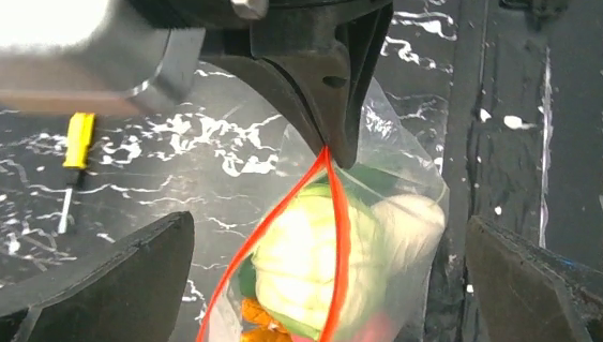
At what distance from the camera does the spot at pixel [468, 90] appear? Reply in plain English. In camera coordinates, the spot at pixel [468, 90] has a depth of 46.0 centimetres.
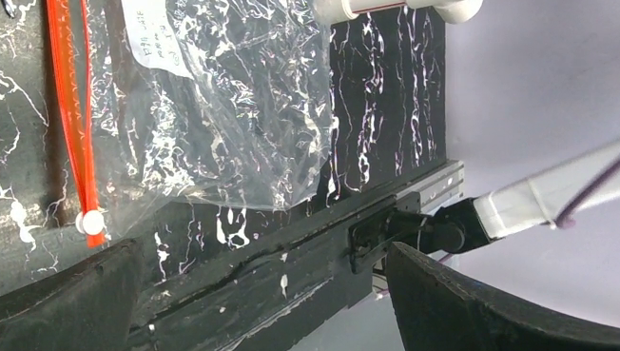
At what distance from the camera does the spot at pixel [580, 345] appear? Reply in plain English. In camera coordinates, the spot at pixel [580, 345] has a depth of 6.0 centimetres.
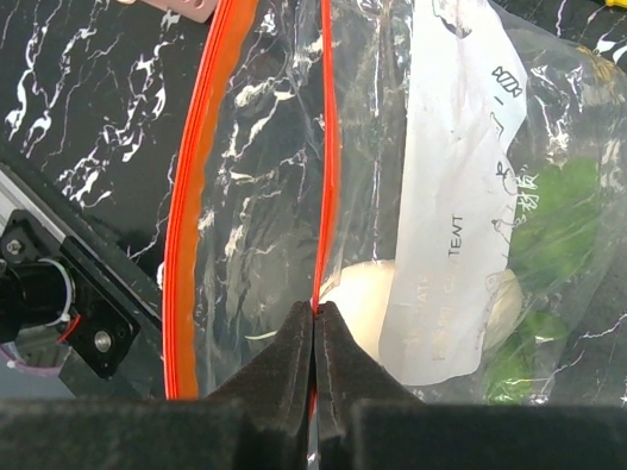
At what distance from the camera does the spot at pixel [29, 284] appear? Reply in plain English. In camera coordinates, the spot at pixel [29, 284] has a depth of 45.5 centimetres.
